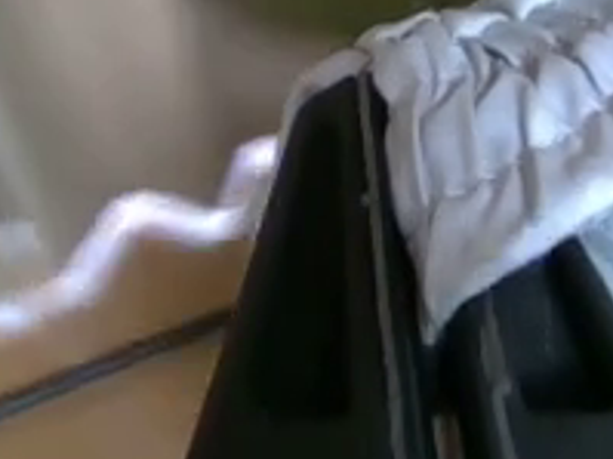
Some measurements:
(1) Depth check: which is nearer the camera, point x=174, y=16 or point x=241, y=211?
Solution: point x=174, y=16
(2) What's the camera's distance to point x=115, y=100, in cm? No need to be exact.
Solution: 103
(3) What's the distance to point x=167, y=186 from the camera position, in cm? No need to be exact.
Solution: 115
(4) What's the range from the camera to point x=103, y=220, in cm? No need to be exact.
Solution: 116
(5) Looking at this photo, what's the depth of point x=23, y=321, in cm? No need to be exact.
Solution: 114
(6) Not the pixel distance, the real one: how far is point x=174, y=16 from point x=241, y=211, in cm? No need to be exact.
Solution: 33
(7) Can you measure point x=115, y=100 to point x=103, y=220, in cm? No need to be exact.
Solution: 19
